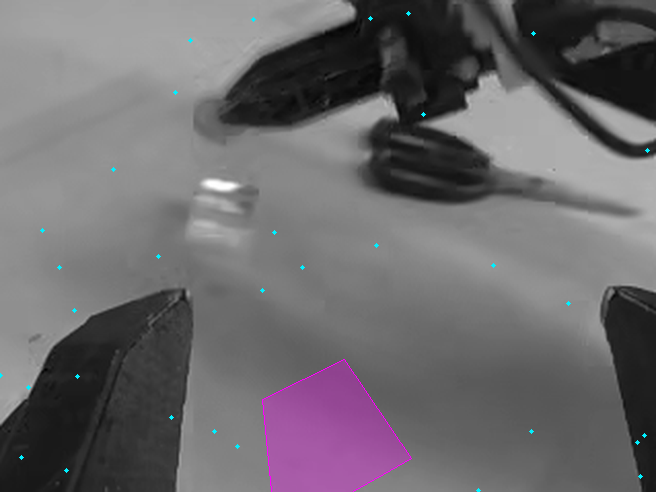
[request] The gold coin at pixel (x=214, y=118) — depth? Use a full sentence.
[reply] From the lens, the gold coin at pixel (x=214, y=118) is about 35.9 centimetres away.
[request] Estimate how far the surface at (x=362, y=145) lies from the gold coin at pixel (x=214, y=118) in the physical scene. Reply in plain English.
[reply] Straight-line distance, the gold coin at pixel (x=214, y=118) to the surface at (x=362, y=145): 14.1 centimetres.
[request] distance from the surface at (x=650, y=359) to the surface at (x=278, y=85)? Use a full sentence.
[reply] From the surface at (x=650, y=359) to the surface at (x=278, y=85) it is 25.6 centimetres.
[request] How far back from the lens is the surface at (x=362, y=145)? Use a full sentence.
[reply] The camera's distance to the surface at (x=362, y=145) comes out to 48.2 centimetres.
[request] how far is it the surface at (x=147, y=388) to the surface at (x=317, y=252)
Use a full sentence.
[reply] Going straight from the surface at (x=147, y=388) to the surface at (x=317, y=252) covers 30.0 centimetres.
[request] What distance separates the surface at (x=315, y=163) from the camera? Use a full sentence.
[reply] From where the picture was taken, the surface at (x=315, y=163) is about 45.2 centimetres away.
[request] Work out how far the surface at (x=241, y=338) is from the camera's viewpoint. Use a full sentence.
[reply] In this image, the depth of the surface at (x=241, y=338) is roughly 32.1 centimetres.
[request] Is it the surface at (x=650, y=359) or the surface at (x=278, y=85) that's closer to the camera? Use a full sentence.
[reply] Looking at the surface at (x=650, y=359) and the surface at (x=278, y=85), the camera sits closer to the surface at (x=650, y=359).
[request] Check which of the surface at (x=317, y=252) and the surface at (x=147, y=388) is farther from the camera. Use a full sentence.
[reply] Given the surface at (x=317, y=252) and the surface at (x=147, y=388), the farther one from the lens is the surface at (x=317, y=252).
